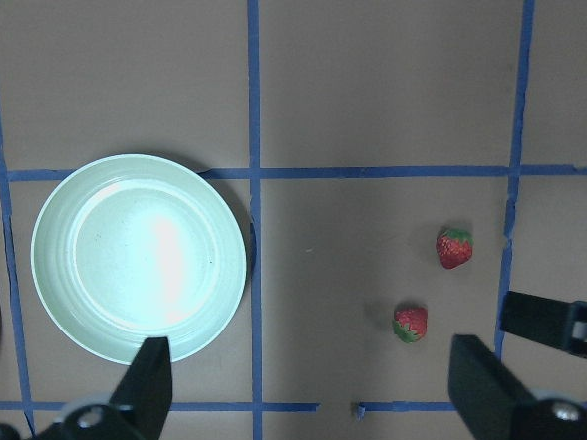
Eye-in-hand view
Prompt: Distance, please: fingertips to the plate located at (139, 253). (Unit: mm) Roughly is fine.
Response: About 315 mm straight-line.

Prompt: if the hand moves 610 mm straight ahead, does it still fall short of the strawberry located at (454, 244)
Response: No.

Prompt: Which way is the strawberry located at (454, 244) from the fingertips, left or right, and how far (mm)? Roughly is fine.
Response: Just about 140 mm right.

